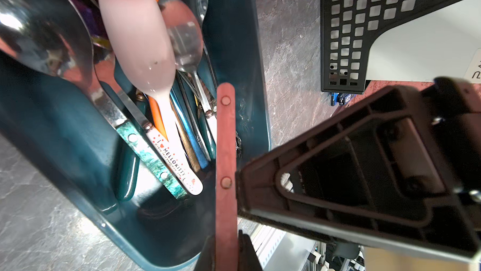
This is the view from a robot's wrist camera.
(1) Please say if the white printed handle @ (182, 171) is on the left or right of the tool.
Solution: Pretty sure it's left.
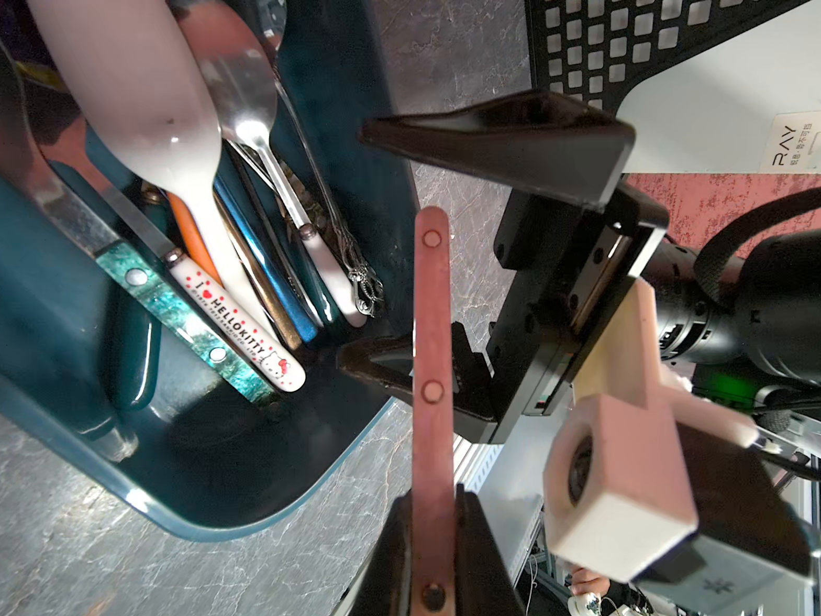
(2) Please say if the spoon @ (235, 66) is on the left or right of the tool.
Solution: Pretty sure it's left.
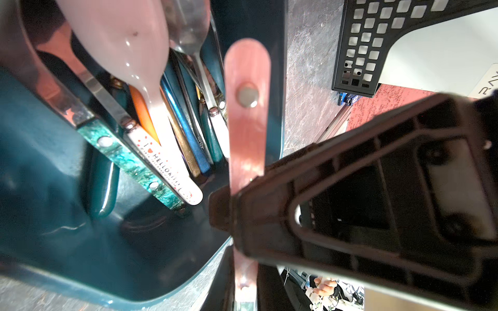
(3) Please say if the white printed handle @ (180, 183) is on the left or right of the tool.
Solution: Pretty sure it's left.
